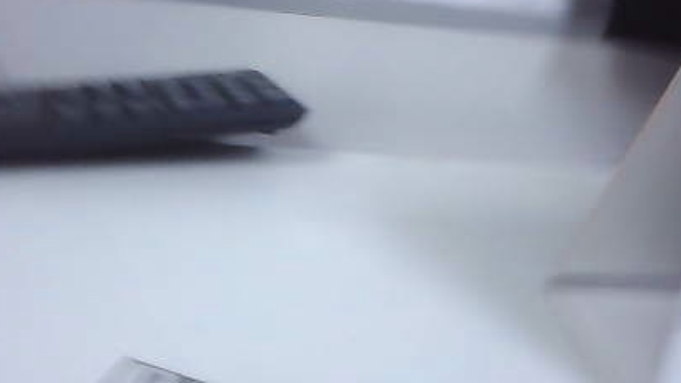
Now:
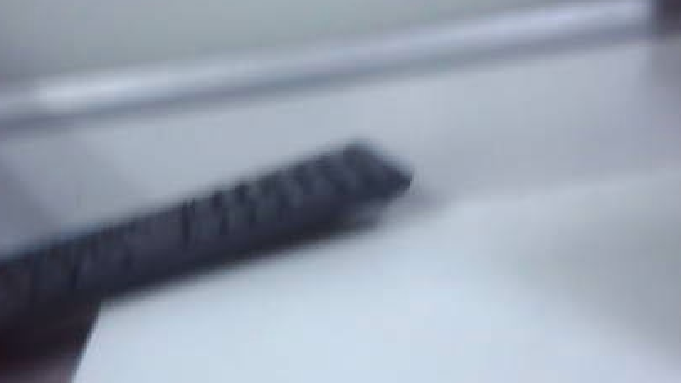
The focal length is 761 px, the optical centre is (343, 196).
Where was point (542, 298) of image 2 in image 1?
[412, 258]
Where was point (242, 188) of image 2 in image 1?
[122, 83]
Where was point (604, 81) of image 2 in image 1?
[509, 67]
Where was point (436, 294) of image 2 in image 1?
[307, 235]
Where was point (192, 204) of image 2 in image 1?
[58, 89]
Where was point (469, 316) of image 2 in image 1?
[338, 262]
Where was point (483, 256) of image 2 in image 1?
[361, 207]
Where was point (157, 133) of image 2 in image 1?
[36, 5]
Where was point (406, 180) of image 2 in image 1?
[303, 111]
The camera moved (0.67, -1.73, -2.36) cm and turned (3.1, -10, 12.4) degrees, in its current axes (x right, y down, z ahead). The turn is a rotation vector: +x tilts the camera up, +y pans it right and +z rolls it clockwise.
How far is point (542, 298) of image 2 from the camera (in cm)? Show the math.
Same point in image 1: (412, 258)
Lens distortion: small
Corrected for the turn = (412, 258) rotated by (-3.1, 10, -12.4) degrees = (566, 271)
Disparity in y = 271 - 298 = -27 px
Pixels from centre = 271 - 196 = 75 px
Depth = (focal length * move down - pixels from centre * move ahead) / disparity = (761 * (-1.73) - 75 * (-2.36)) / (-27) = (-1316.53 - (-177)) / (-27) = -1139.53 / (-27) = 42.2 cm
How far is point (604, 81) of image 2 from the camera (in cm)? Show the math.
Same point in image 1: (509, 67)
Lens distortion: small
Corrected for the turn = (509, 67) rotated by (-3.1, 10, -12.4) degrees = (623, 55)
Disparity in y = 55 - 81 = -26 px
Pixels from centre = 55 - 196 = -141 px
Depth = (focal length * move down - pixels from centre * move ahead) / disparity = (761 * (-1.73) - (-141) * (-2.36)) / (-26) = (-1316.53 - 332.76) / (-26) = -1649.29 / (-26) = 63.4 cm
